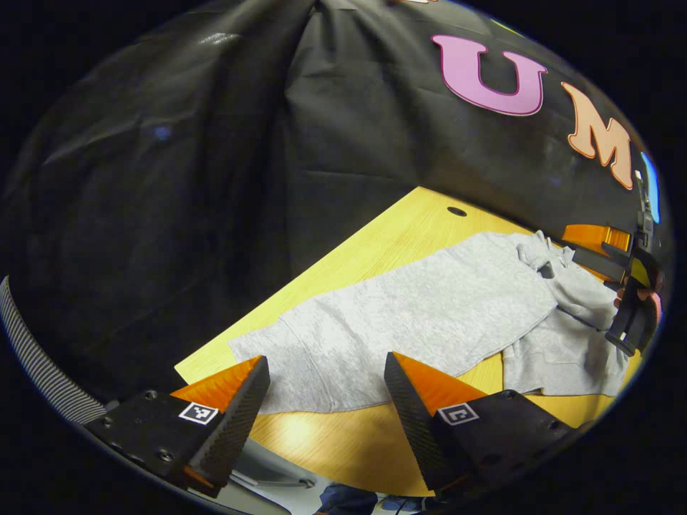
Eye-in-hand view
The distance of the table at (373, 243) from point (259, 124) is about 44.3 centimeters.
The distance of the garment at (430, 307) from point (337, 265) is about 13.3 centimeters.
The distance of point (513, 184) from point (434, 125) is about 28.5 centimeters.
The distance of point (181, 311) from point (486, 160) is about 88.8 centimeters.
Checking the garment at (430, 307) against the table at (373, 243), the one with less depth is the garment.
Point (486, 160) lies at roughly 48.4 centimeters from the camera.
